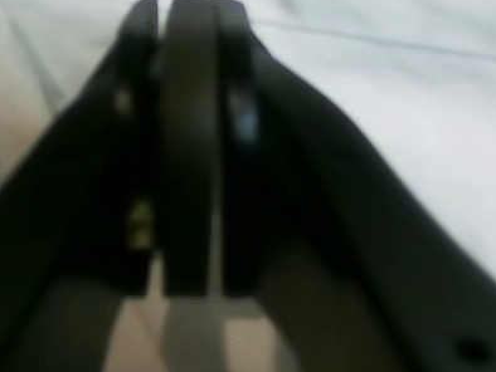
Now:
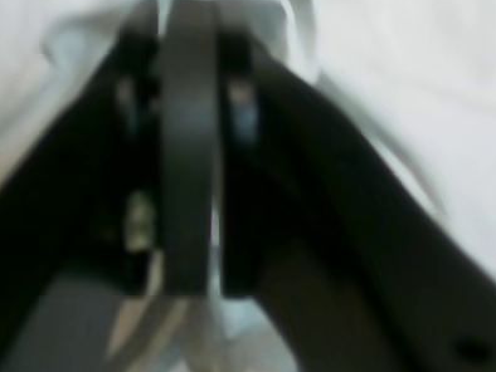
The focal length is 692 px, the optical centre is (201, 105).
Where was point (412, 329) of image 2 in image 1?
on the gripper
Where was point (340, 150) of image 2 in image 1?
on the gripper
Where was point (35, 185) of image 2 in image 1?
on the gripper
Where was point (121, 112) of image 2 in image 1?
on the gripper
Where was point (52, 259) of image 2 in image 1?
on the gripper
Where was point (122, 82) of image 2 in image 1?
on the gripper
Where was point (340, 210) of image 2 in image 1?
on the gripper
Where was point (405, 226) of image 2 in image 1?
on the gripper
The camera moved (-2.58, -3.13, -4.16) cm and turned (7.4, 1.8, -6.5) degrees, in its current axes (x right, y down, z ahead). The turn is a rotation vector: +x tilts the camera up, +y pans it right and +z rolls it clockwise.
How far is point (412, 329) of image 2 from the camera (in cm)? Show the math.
In image 1: it moves with the camera, so can't triangulate
Depth ~ 5.9 cm
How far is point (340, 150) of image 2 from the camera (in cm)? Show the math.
In image 1: it moves with the camera, so can't triangulate
Depth ~ 8.3 cm
